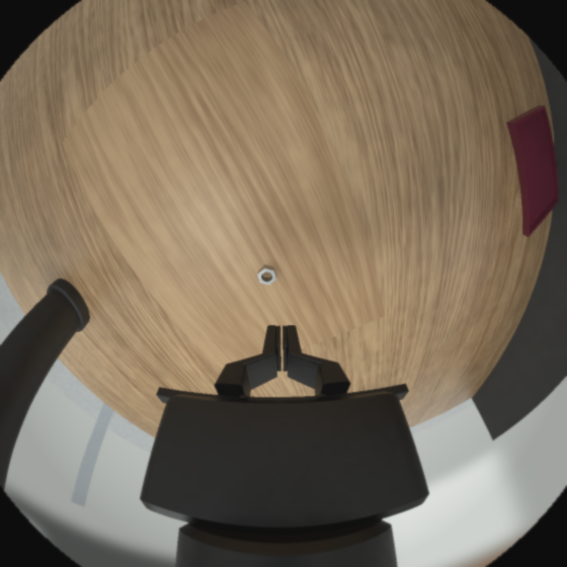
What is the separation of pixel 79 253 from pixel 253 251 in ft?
0.754

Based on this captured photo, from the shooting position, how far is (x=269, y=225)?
18.7 cm

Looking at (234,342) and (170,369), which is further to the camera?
(170,369)

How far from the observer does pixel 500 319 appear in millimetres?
289

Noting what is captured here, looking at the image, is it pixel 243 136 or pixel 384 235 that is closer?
pixel 243 136

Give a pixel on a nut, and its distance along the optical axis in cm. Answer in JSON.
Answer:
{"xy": [266, 278], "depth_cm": 21.2}

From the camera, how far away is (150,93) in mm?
111

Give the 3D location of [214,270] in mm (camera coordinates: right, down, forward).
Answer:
(-69, -13, 208)

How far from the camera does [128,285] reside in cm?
21.2

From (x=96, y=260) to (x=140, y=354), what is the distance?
0.164 metres

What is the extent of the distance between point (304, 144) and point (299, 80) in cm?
5.9

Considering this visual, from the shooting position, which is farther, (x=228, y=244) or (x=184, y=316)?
(x=184, y=316)

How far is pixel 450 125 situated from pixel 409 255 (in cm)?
15.6

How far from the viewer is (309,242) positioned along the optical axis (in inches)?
7.75

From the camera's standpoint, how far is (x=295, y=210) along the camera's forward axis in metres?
0.181

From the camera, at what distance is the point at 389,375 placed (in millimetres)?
328

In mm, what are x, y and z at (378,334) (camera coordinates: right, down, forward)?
(128, 69, 269)

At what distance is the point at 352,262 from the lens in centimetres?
20.9
